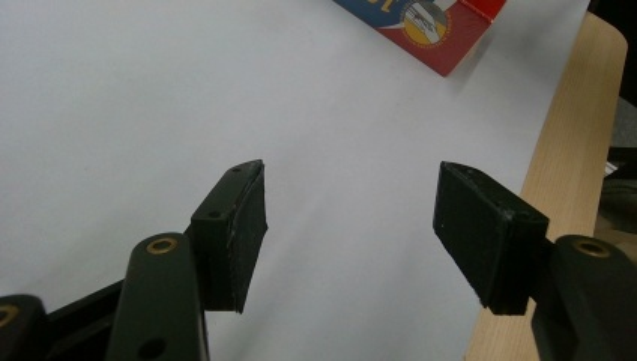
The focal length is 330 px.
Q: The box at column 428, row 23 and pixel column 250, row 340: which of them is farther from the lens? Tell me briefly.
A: My answer is the box at column 428, row 23.
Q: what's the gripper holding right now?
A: it isn't holding anything, its jaws are open and empty.
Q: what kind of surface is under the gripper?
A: a plain white surface with a wooden edge
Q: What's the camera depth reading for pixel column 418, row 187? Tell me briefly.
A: Its depth is about 8.1 inches.
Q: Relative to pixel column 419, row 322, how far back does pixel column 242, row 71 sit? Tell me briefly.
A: Depth difference is 1.5 inches.
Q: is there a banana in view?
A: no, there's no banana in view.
